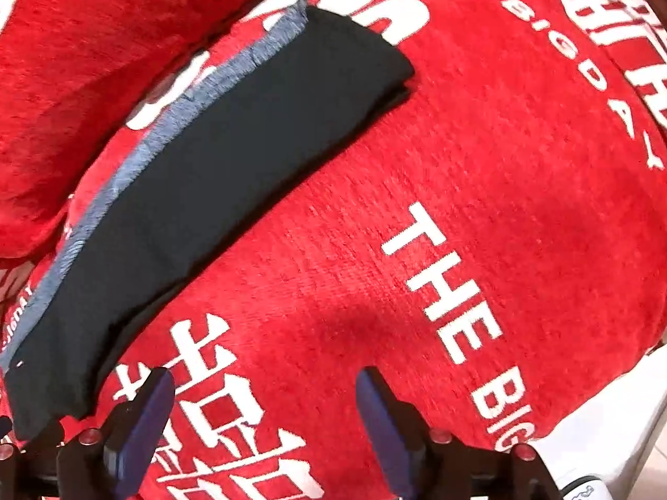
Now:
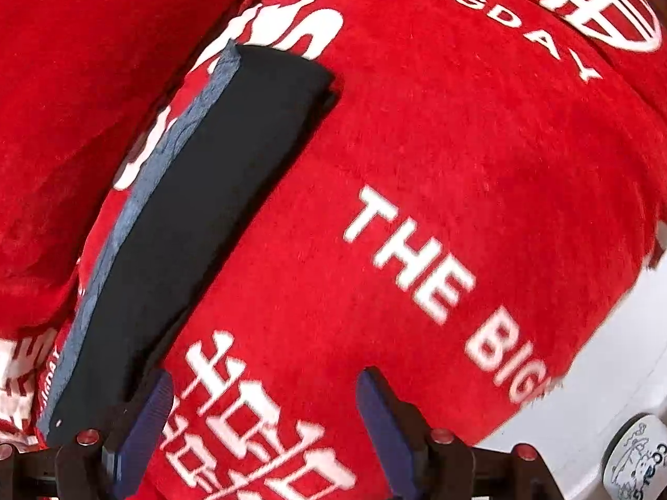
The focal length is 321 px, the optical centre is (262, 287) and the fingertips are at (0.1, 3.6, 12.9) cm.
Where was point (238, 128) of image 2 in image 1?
[288, 95]
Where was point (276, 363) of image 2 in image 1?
[271, 364]
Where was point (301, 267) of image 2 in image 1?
[324, 270]
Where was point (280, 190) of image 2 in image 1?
[319, 177]
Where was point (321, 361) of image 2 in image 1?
[321, 375]
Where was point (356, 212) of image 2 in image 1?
[400, 227]
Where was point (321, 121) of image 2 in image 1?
[384, 115]
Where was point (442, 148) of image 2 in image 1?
[505, 188]
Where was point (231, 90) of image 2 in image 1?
[286, 53]
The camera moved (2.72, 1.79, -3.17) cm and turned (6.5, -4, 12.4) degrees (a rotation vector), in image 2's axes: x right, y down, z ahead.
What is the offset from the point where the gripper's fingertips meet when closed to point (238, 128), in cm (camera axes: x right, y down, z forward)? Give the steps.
In image 1: (288, 95)
Lens distortion: significant, but it mostly cancels in the depth
Without the rotation = (288, 95) rotated by (-6.5, 4, -12.4) degrees = (272, 137)
Disparity in x = 272 - 238 = 34 px
Pixels from centre = 272 - 262 = 10 px
Depth = (focal length * move right - pixels from centre * move ahead) / disparity = (321 * 2.72 - 10 * (-3.17)) / 34 = (873.12 - (-31.7)) / 34 = 904.82 / 34 = 26.6 cm
Right of the camera ≈ -2.2 cm
Down from the camera ≈ -14.5 cm
From the fingertips = (right, down, depth) - fingertips = (-2.2, -14.5, 26.6) - (0.1, 3.6, 12.9) = (-2.3, -18.1, 13.7) cm
Is that point where the fingertips would close? no
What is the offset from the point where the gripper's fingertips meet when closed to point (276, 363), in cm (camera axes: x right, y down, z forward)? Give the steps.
In image 1: (271, 364)
Lens distortion: small
Without the rotation = (271, 364) rotated by (-6.5, 4, -12.4) degrees = (315, 398)
Disparity in x = 315 - 276 = 39 px
Pixels from centre = 315 - 262 = 53 px
Depth = (focal length * move right - pixels from centre * move ahead) / disparity = (321 * 2.72 - 53 * (-3.17)) / 39 = (873.12 - (-168.01)) / 39 = 1041.13 / 39 = 26.7 cm
Right of the camera = (x - centre x) * depth / focal length = (276 - 262) * 26.7 / 321 = 1.2 cm
Down from the camera = (y - centre y) * depth / focal length = (363 - 287) * 26.7 / 321 = 6.3 cm
From the fingertips = (right, down, depth) - fingertips = (1.2, 6.3, 26.7) - (0.1, 3.6, 12.9) = (1.1, 2.7, 13.8) cm
Is that point where the fingertips would close? no
